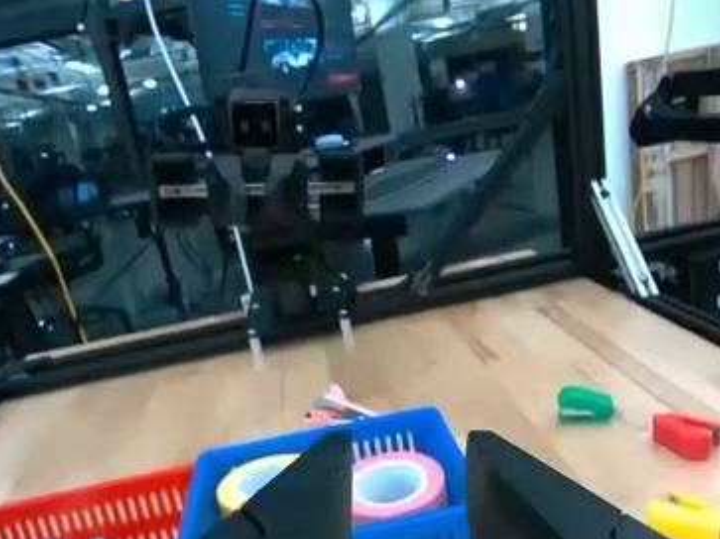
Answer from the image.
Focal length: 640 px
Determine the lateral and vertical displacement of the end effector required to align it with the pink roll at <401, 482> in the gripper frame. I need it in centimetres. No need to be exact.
It's 2 centimetres to the right and 14 centimetres down.
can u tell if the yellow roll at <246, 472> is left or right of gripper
Pretty sure it's left.
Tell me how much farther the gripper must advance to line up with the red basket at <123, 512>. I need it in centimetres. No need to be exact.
24 centimetres from the fingertips.
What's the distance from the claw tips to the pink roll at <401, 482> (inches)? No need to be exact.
Looks like 10 inches.
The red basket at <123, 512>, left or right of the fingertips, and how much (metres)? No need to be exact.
Should be 0.15 metres to the left.
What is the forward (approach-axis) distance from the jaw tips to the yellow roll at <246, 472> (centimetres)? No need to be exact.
That'd be 24 centimetres.
